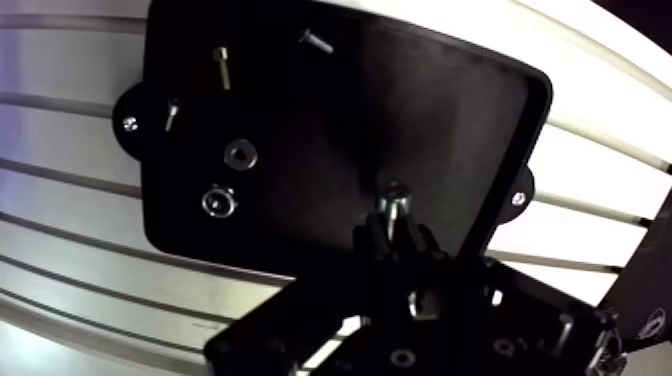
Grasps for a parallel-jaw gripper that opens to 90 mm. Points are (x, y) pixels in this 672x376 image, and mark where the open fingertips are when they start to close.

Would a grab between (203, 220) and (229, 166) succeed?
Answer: Yes

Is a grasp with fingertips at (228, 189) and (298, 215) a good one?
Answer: No

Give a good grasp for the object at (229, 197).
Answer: [[187, 184], [256, 211]]

